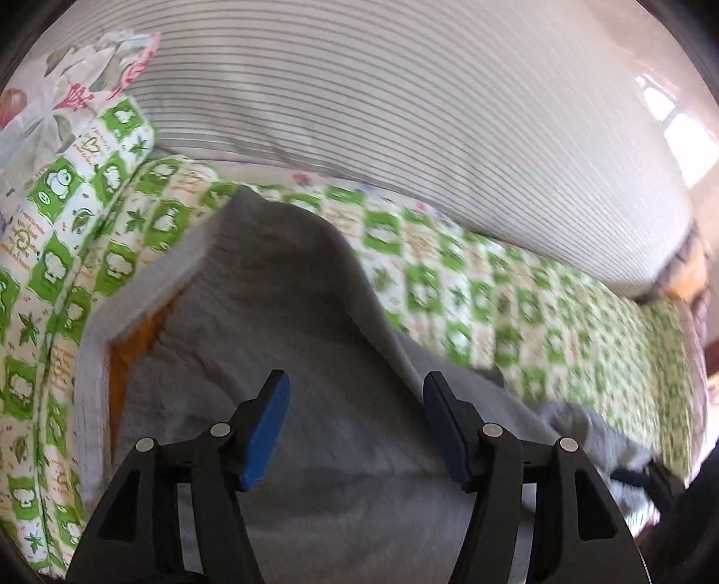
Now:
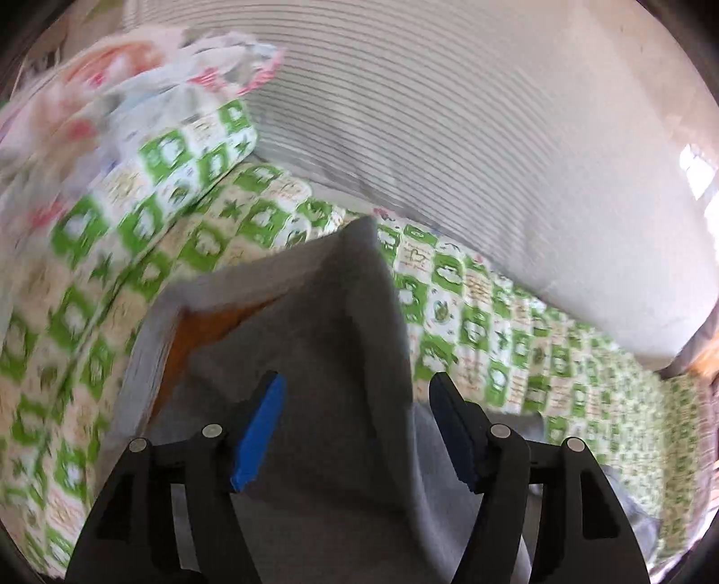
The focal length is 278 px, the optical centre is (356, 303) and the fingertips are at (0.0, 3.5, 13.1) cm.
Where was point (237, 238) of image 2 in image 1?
[145, 250]
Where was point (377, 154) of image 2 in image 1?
[286, 116]
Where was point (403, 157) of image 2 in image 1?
[315, 113]
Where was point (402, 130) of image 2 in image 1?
[308, 84]
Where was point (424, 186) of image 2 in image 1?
[345, 140]
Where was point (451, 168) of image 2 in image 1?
[373, 114]
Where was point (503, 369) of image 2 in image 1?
[464, 329]
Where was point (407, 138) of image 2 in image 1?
[315, 91]
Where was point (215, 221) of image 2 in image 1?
[122, 238]
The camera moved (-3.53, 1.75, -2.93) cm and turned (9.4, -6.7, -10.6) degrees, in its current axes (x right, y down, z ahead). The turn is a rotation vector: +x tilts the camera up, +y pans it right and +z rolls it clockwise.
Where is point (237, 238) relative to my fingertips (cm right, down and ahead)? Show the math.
Same point in image 1: (145, 250)
Lens distortion: too large to triangulate
Depth by eye ≈ 23.0 cm
Right of the camera ≈ -10.7 cm
Down from the camera ≈ -5.9 cm
From the fingertips = (right, down, depth) - fingertips = (-10.7, -5.9, 23.0) - (0.0, 3.5, 13.1) = (-10.7, -9.4, 9.9) cm
Would the fingertips close on that exact spot? no
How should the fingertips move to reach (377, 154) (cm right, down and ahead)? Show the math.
Same point in image 1: (286, 116)
Lens distortion: too large to triangulate
Depth by eye ≈ 29.2 cm
Right of the camera ≈ 2.5 cm
Down from the camera ≈ -17.5 cm
From the fingertips = (right, down, depth) - fingertips = (2.5, -17.5, 29.2) - (0.0, 3.5, 13.1) = (2.5, -21.0, 16.1) cm
Would the fingertips close on that exact spot? no
